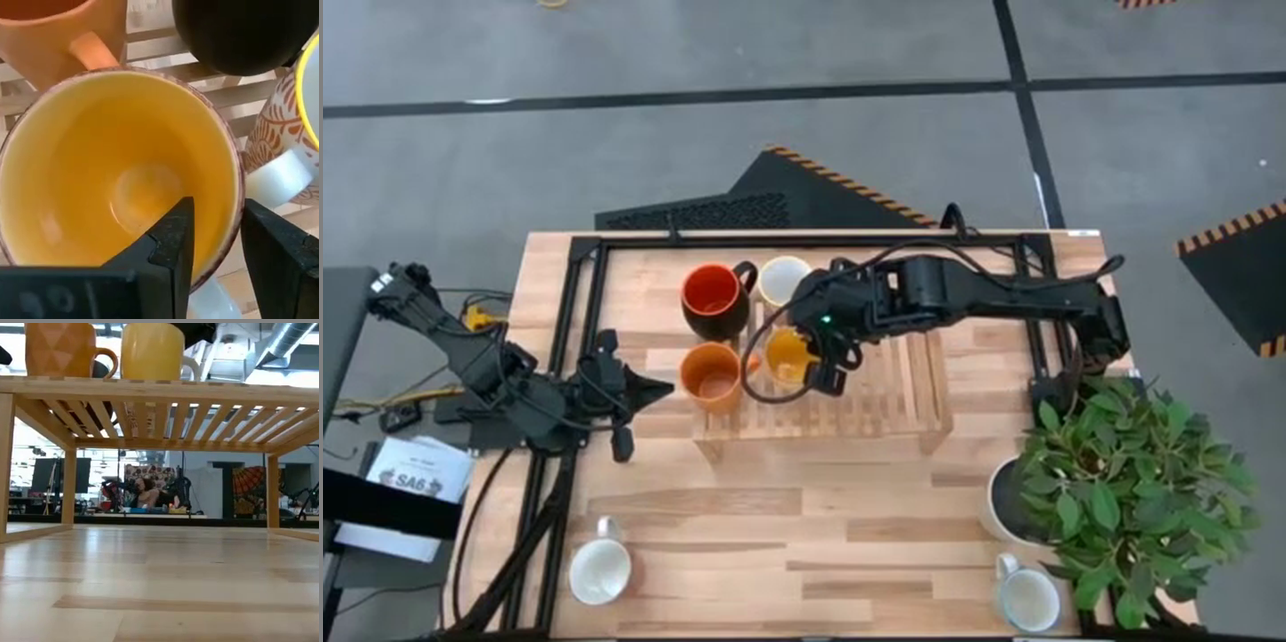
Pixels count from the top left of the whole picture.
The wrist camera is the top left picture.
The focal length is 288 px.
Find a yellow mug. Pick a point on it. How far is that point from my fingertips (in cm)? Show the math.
Where the fingertips would meet: pixel (219, 209), depth: about 10.9 cm
Yellow mug: pixel (108, 177), depth: about 14.9 cm
Forward = object depth - fingertip depth = 14.9 - 10.9 = 4.0 cm
Right of the fingertips: about -5.4 cm
Down from the fingertips: about -1.0 cm
Distance = sqrt(forward^2 + right^2 + down^2) = sqrt(4.0^2 + (-5.4)^2 + (-1.0)^2) = 6.8 cm
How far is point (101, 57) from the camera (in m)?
0.13
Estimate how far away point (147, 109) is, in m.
0.12
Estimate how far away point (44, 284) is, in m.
0.03
